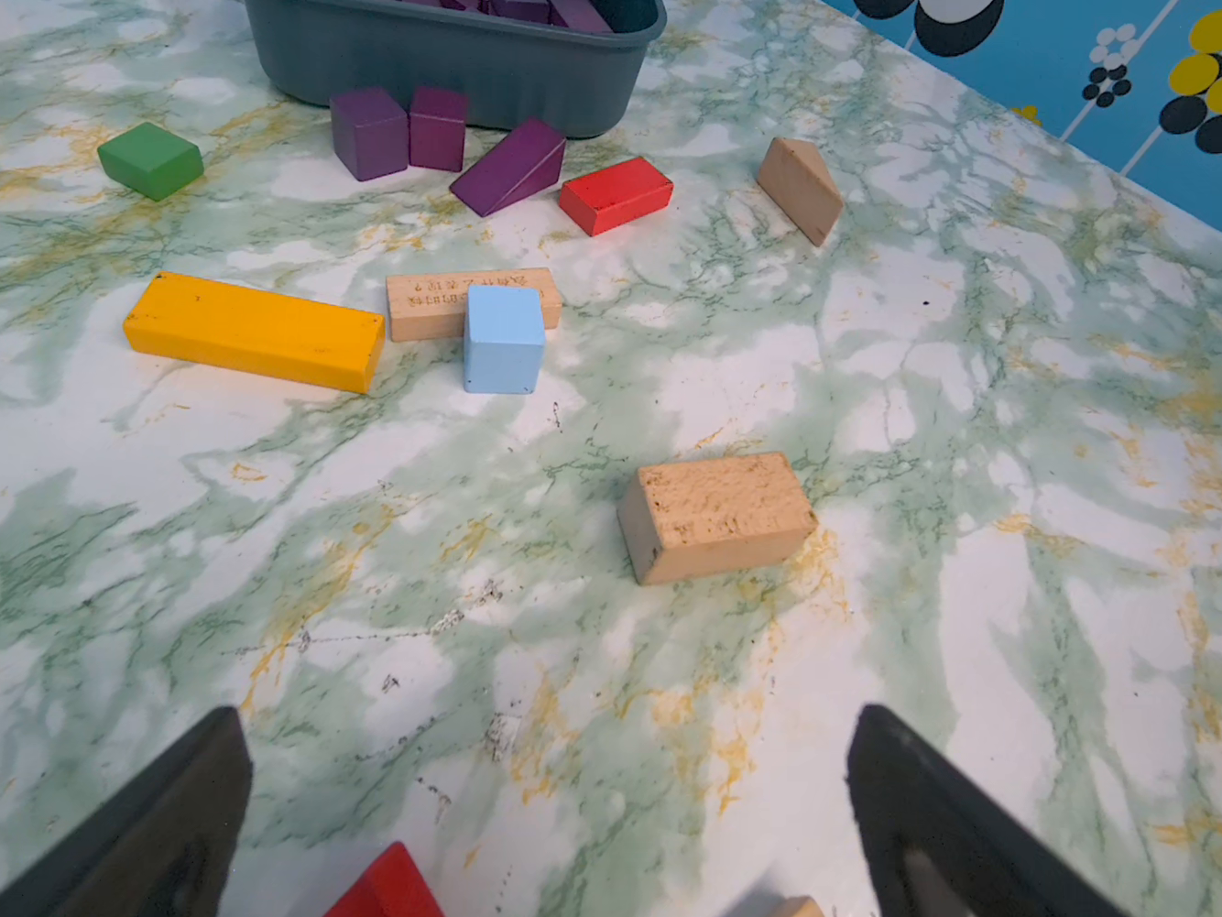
How wide must the gripper open to fit around the cube at pixel (149, 158)?
I'd put it at 37 millimeters.
The length of the tan block at pixel (717, 517) is what?
Best guess, 65 millimeters.
Which of these two is further from the camera: the cube at pixel (149, 158), the tan block at pixel (717, 517)?
The cube is the farther one.
